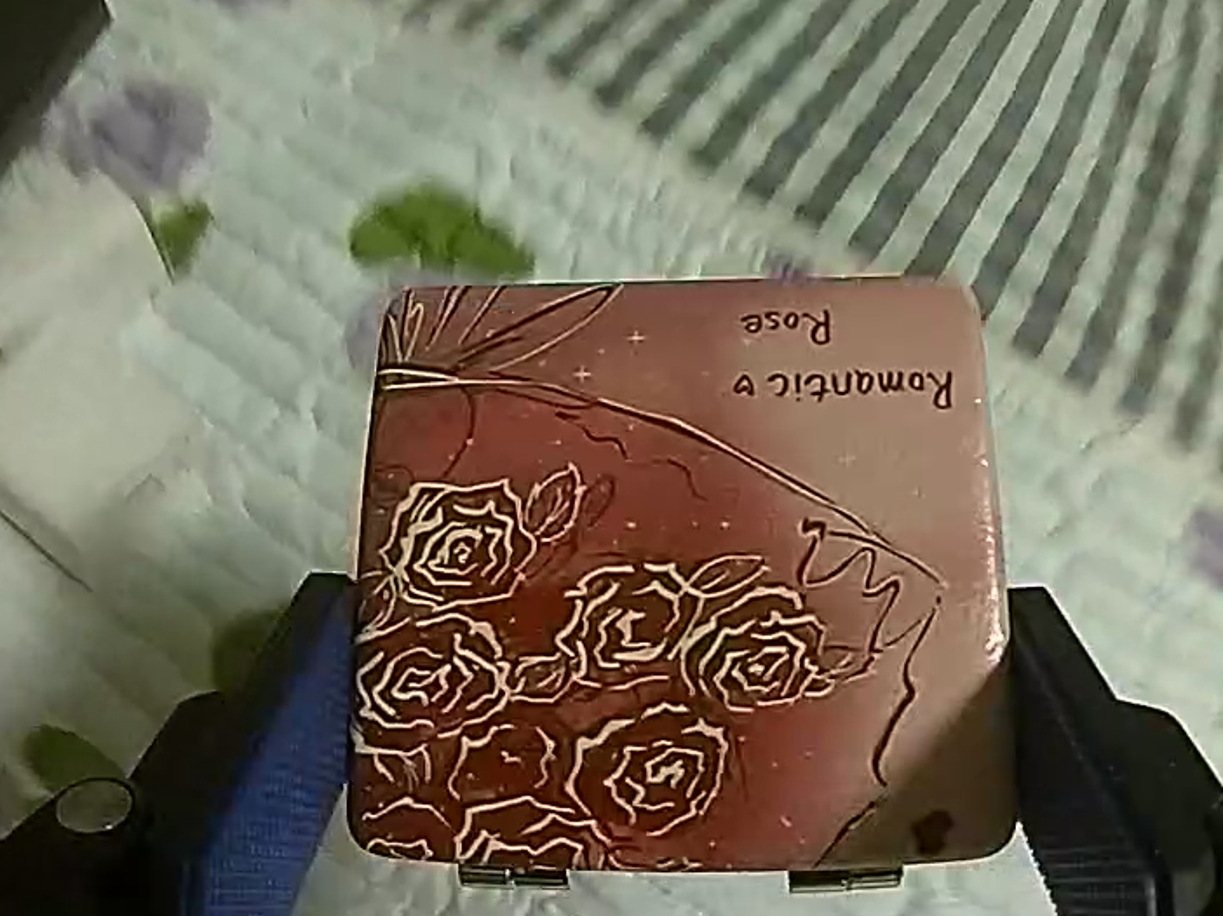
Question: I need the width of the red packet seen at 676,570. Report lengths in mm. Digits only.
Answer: 68

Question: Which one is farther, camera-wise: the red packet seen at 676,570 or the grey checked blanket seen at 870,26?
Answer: grey checked blanket

